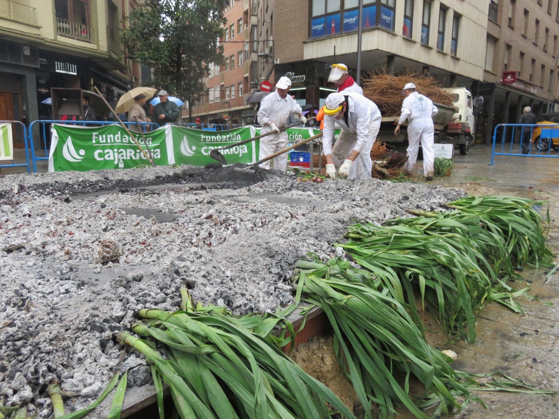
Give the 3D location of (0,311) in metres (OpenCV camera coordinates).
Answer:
(-1.18, 0.43, 1.76)

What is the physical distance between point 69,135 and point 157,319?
6.64 m

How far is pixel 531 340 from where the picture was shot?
2.47 m

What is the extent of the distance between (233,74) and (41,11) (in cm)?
2776

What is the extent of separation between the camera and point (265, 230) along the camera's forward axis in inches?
126

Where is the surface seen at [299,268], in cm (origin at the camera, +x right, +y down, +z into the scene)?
(12, 34, 240)

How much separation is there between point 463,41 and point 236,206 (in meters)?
22.3

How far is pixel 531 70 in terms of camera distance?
105 feet

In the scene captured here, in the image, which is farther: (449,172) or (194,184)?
(449,172)

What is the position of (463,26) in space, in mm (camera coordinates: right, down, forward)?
(9516, -9494, 21464)

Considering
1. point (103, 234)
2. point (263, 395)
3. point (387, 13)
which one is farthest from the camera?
point (387, 13)

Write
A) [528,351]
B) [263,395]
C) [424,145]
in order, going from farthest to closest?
[424,145] → [528,351] → [263,395]

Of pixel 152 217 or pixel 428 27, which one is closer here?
pixel 152 217

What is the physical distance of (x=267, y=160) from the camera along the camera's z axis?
7.39 metres

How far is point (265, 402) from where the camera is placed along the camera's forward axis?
1.30 m

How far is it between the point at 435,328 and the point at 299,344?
1.12 meters

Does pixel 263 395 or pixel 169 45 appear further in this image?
pixel 169 45

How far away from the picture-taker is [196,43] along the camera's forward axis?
1753 centimetres

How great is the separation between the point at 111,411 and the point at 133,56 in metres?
19.7

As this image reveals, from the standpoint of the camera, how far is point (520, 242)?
3589 millimetres

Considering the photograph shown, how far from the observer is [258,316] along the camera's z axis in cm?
181

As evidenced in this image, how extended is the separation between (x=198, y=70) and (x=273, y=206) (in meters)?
16.4

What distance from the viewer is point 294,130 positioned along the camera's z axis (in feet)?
32.9
